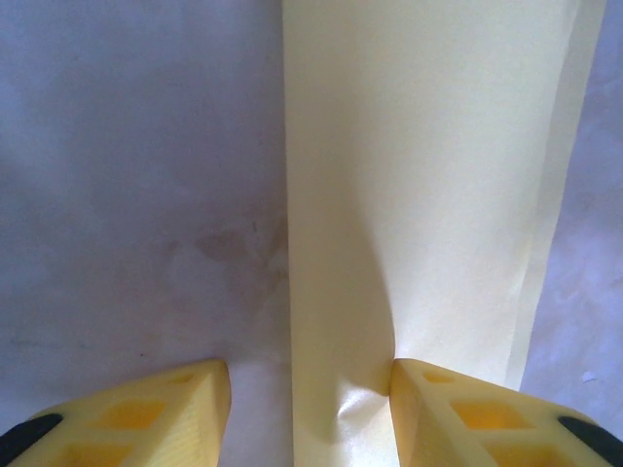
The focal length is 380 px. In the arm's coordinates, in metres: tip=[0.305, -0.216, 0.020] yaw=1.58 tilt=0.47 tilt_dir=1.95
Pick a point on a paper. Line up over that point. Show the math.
Paper: pixel (433, 111)
Where the gripper would land: (299, 363)
Offset right in the image ≈ 0.036 m
Offset up in the image ≈ 0.063 m
Image right, in the arm's axes = (cos(yaw), sin(yaw)) = (cos(1.58), sin(1.58)) = (-0.009, 1.000)
Image up, in the arm's axes = (-sin(yaw), cos(yaw)) = (-1.000, -0.009)
Move = offset right * image right + offset up * image up = 0.036 * (-0.009, 1.000) + 0.063 * (-1.000, -0.009) = (-0.063, 0.035) m
Goal = tip + move = (0.305, -0.216) + (-0.063, 0.035) = (0.242, -0.181) m
Length of the move = sqrt((-0.063)^2 + 0.035^2) = 0.072 m
Lined up to begin with (within 0.02 m)? 0.072 >= 0.02, so no
